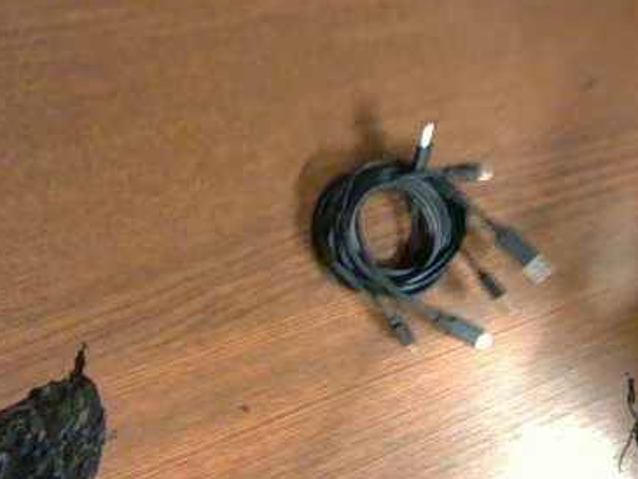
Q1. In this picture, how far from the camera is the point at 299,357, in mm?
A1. approximately 339 mm

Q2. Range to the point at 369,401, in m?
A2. approximately 0.34 m

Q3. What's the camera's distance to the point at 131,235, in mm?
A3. approximately 326 mm

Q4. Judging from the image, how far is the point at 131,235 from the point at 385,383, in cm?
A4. approximately 17 cm

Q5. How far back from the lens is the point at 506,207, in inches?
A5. approximately 15 in

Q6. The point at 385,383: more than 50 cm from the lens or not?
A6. no

